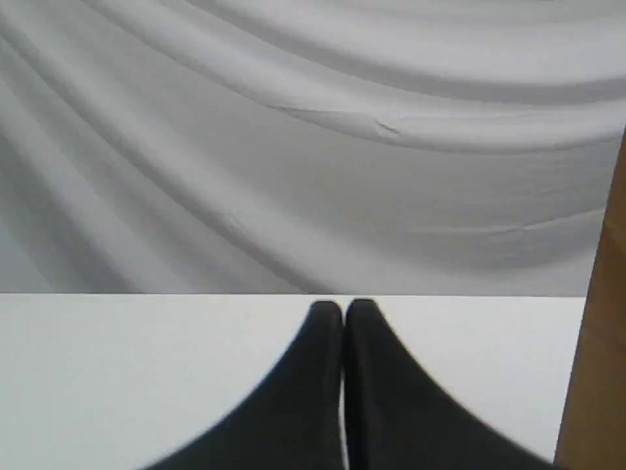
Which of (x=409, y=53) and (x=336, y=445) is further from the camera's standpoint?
(x=409, y=53)

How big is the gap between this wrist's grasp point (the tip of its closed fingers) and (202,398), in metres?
0.45

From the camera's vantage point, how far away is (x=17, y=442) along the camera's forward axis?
0.49m

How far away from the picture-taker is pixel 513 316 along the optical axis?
689 millimetres

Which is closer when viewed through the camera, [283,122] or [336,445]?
[336,445]

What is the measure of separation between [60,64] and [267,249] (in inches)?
21.14

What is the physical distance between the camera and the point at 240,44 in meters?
1.07

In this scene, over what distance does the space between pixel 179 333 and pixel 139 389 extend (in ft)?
0.34

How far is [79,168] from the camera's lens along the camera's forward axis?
3.898 ft

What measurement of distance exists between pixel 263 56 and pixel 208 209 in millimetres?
337

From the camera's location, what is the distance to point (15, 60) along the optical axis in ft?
3.64

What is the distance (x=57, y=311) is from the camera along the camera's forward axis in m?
0.70

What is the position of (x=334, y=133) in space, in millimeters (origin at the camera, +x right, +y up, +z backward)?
(42, 200, -1149)

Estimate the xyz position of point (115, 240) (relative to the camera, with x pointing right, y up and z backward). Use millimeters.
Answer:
(-411, -10, -1251)

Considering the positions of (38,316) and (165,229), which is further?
(165,229)

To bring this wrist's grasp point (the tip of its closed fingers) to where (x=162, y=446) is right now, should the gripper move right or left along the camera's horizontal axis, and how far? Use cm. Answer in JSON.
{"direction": "left", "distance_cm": 12.5}

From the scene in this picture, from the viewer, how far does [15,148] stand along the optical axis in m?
1.17

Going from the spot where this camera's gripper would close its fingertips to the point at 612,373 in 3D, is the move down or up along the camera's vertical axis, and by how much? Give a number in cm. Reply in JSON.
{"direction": "down", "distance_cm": 5.8}

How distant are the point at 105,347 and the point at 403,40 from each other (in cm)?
73.9

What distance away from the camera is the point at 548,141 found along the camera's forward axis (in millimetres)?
1166

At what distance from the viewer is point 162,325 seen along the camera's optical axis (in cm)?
66.9

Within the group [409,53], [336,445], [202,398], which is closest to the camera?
[336,445]

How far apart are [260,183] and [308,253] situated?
192 millimetres

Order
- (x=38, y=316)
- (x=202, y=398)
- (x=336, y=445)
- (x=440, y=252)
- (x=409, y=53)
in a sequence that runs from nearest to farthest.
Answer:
1. (x=336, y=445)
2. (x=202, y=398)
3. (x=38, y=316)
4. (x=409, y=53)
5. (x=440, y=252)

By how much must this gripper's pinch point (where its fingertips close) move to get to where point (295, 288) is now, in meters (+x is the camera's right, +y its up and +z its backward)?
(-0.046, -0.096, -1.196)

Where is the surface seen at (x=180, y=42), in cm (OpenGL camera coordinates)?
(-24.3, 35.4, -107.8)

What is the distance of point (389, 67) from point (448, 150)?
0.702 feet
